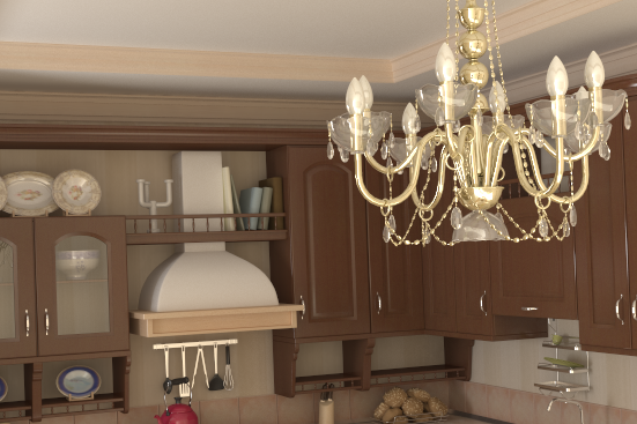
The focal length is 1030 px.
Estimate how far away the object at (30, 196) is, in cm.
456.5
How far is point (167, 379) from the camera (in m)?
4.88
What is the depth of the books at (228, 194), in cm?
493.9
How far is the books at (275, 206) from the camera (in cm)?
502.9
